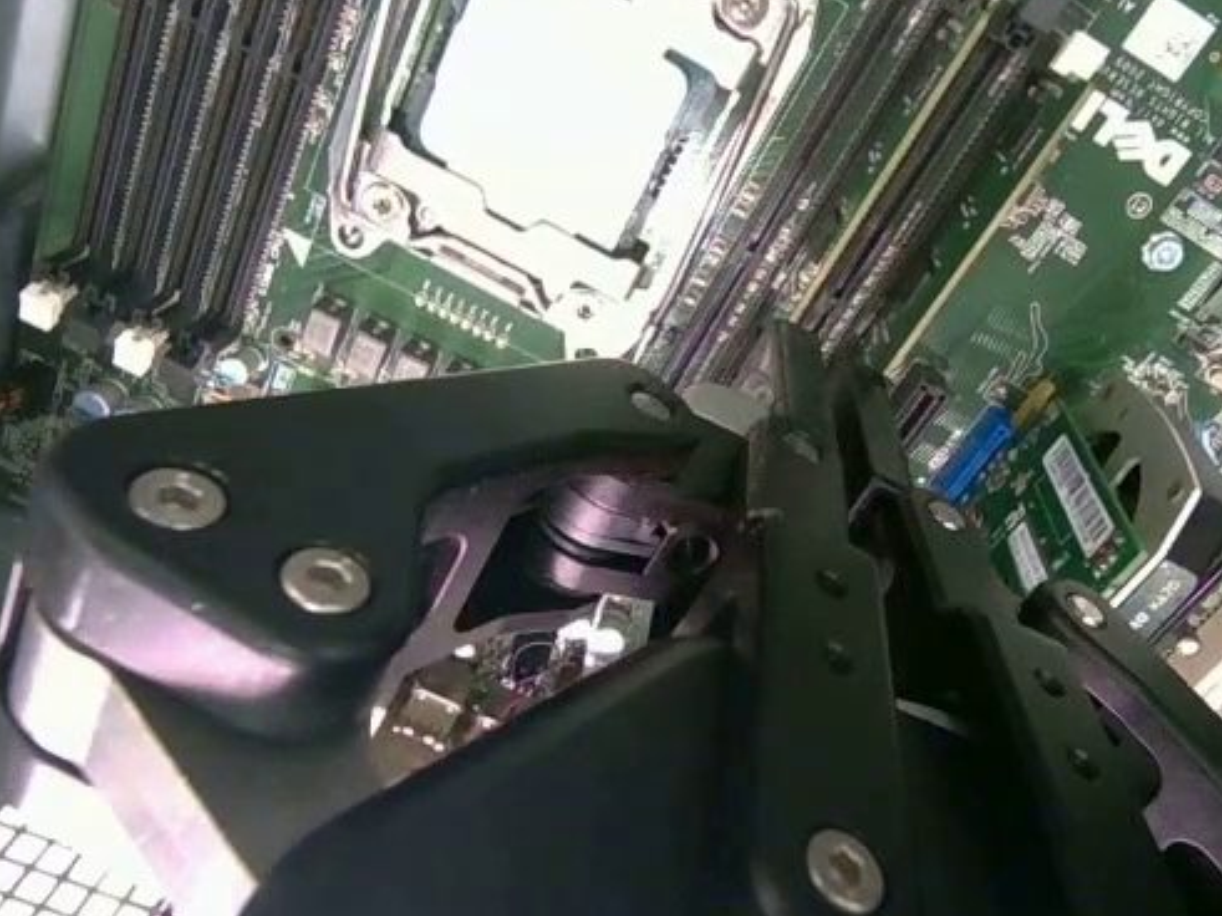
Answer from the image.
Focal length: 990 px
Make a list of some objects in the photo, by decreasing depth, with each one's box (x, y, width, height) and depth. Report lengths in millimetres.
- cylindrical capacitor: [70, 378, 59, 43], 225 mm
- blue connector: [931, 406, 84, 97], 215 mm
- white plastic connector: [112, 326, 57, 52], 207 mm
- white plastic connector: [17, 279, 60, 52], 202 mm
- white plastic connector: [1050, 30, 60, 52], 167 mm

